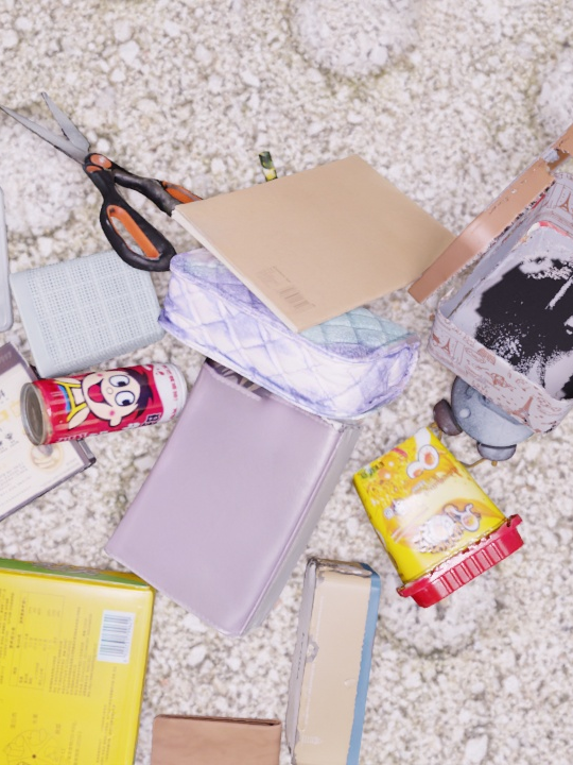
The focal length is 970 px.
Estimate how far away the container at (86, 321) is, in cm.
83.3
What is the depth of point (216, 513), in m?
0.769
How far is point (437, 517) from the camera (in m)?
0.770
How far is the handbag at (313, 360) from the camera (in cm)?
78.5
